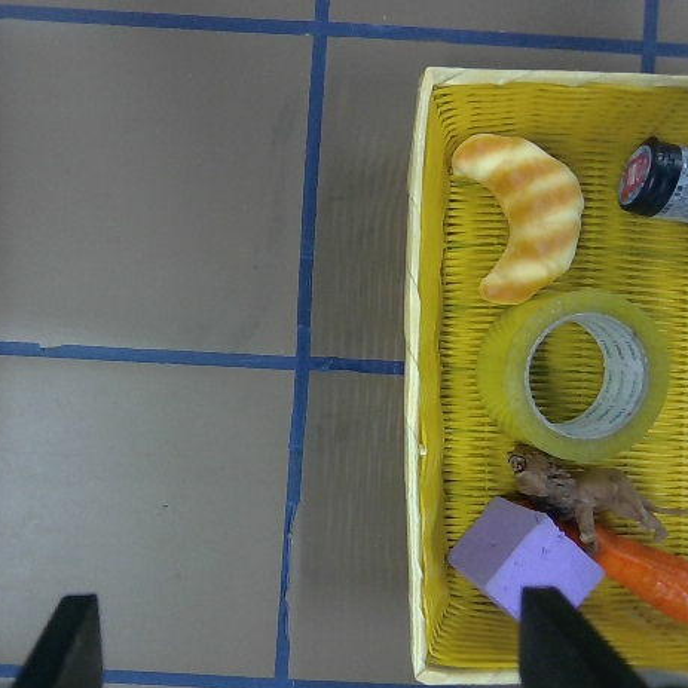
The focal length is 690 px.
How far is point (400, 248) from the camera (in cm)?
48.9
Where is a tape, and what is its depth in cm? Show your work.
Position in the image: (626, 407)
Endpoints: (540, 447), (609, 293)
Apparent span = sqrt((609 - 540)^2 + (447 - 293)^2) = 169 px
Actual span ≈ 10.8 cm
Depth = focal length * actual span / apparent span = 690 * 10.8 / 169 = 44.1 cm
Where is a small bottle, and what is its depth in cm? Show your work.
Position in the image: (672, 182)
Endpoints: (670, 219), (684, 146)
Apparent span = sqrt((684 - 670)^2 + (219 - 146)^2) = 74 px
Actual span ≈ 4.6 cm
Depth = focal length * actual span / apparent span = 690 * 4.6 / 74 = 42.9 cm
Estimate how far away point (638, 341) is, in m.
0.442
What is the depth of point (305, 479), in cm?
49.6
